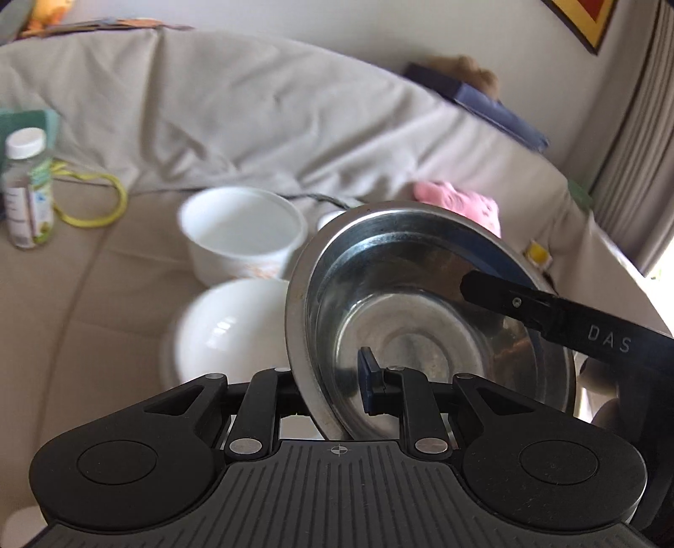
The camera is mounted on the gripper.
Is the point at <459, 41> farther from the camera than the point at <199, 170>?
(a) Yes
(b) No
(a) Yes
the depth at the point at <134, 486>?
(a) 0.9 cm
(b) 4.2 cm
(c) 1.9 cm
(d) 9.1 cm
(b) 4.2 cm
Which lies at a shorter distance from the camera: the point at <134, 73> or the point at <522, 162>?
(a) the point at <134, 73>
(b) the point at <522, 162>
(a) the point at <134, 73>
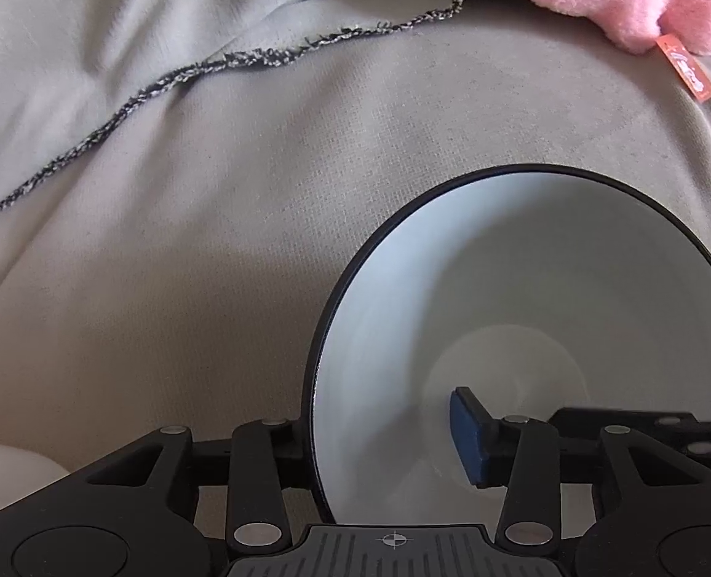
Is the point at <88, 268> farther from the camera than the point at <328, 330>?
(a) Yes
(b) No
(a) Yes
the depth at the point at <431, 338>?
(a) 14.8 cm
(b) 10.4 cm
(a) 14.8 cm
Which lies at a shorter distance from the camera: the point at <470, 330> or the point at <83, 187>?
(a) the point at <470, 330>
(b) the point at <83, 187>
(a) the point at <470, 330>
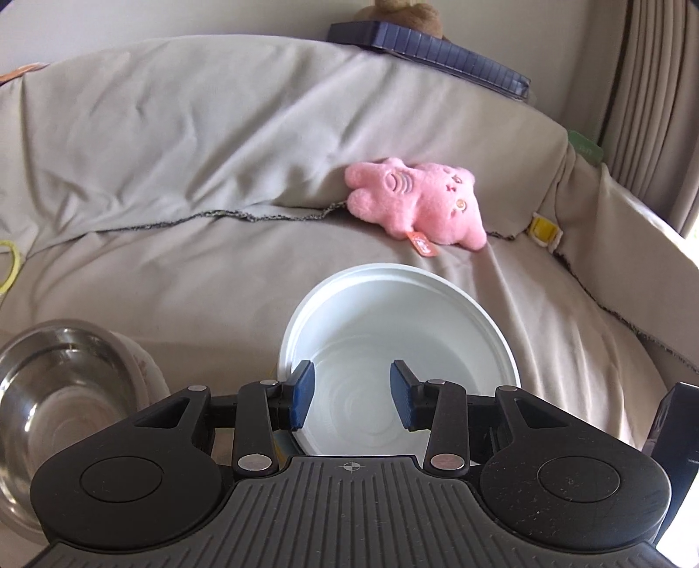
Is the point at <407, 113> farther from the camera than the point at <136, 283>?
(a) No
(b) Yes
(b) Yes
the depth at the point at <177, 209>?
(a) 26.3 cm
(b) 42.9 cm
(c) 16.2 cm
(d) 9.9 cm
(b) 42.9 cm
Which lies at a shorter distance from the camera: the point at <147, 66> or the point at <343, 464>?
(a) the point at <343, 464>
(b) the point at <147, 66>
(a) the point at <343, 464>
